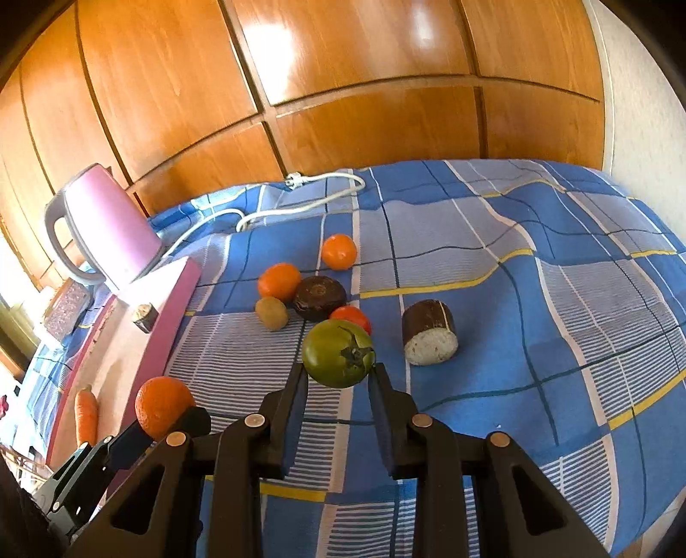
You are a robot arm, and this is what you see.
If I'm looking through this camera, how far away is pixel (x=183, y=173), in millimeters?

457

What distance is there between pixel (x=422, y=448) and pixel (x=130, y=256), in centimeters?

50

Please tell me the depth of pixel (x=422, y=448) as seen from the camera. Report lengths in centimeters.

7

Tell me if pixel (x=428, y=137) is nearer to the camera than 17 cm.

no

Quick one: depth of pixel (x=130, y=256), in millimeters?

356

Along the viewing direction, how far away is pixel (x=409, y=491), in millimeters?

104

